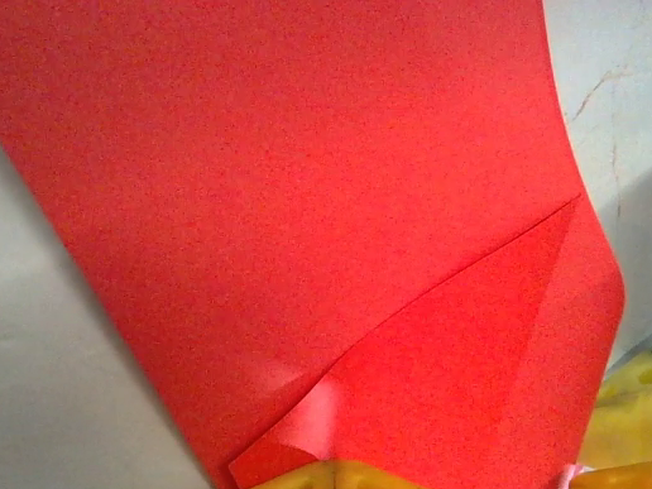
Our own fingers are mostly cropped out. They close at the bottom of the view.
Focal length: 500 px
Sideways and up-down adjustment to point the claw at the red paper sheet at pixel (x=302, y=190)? Left by 0.005m / up by 0.054m.
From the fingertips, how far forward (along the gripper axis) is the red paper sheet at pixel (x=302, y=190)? About 0.008m.
